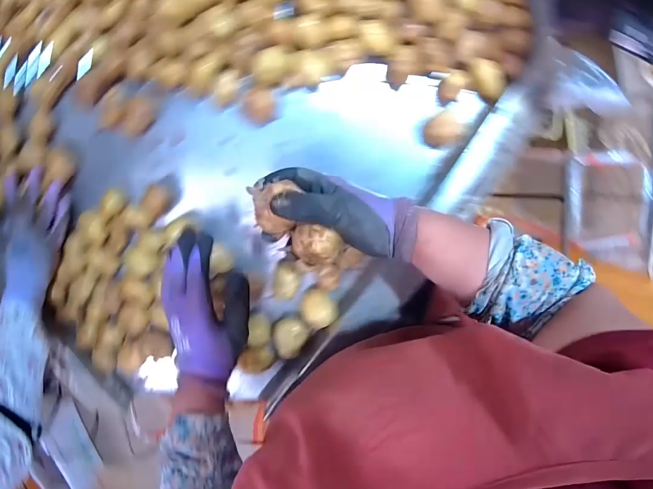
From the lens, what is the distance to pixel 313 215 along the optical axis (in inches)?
12.08

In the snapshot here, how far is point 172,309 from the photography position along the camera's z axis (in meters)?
0.356

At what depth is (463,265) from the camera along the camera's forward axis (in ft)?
0.994

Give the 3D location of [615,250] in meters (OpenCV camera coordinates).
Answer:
(0.803, 0.029, 0.808)

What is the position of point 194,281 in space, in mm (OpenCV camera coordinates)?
(-131, 37, 347)

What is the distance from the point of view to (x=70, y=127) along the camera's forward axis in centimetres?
38.2

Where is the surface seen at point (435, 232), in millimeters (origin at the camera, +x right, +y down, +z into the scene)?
(94, -10, 309)

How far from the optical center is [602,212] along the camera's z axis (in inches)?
33.32

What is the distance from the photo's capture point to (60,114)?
1.256 ft

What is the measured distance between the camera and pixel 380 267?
0.433 m

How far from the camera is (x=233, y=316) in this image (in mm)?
364

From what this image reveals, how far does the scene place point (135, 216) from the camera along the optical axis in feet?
1.369
